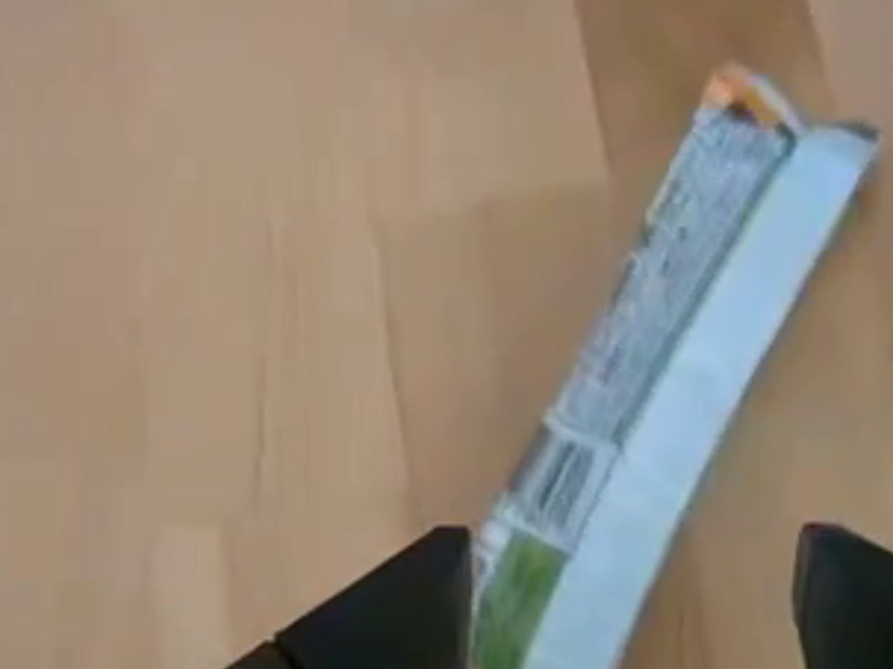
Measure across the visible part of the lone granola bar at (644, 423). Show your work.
Real size ≈ 2.6 cm
Edges: (563, 385), (712, 456)
Size in the image = √((712 - 563)² + (456 - 385)²) = 165 px
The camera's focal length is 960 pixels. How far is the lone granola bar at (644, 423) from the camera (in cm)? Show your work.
Depth = focal length × real size / size in the image = 960 × 2.6 / 165 = 15.1 cm
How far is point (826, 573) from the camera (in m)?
0.10
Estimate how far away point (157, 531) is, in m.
0.17
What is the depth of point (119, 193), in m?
0.18
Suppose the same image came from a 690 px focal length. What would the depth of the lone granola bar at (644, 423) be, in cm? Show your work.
Depth = focal length × real size / size in the image = 690 × 2.6 / 165 = 10.9 cm
